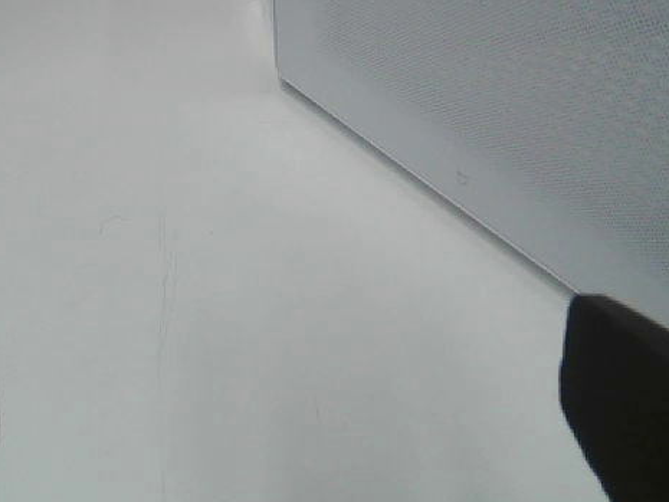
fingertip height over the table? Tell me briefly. The tips are 247 millimetres up.
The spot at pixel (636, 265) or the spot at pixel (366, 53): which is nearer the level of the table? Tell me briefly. The spot at pixel (636, 265) is lower.
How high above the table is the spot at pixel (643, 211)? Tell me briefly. Its height is 95 millimetres.
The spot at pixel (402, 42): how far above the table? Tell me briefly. Its height is 107 millimetres.
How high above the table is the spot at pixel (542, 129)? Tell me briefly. It's 106 millimetres up.
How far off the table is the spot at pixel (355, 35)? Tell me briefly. It's 91 millimetres up.
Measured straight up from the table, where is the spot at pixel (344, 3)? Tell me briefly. It's 110 millimetres up.
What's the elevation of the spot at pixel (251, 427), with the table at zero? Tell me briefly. It's 0 millimetres up.
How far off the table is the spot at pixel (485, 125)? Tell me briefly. It's 86 millimetres up.
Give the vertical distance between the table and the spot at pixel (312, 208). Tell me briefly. It's 0 millimetres up.
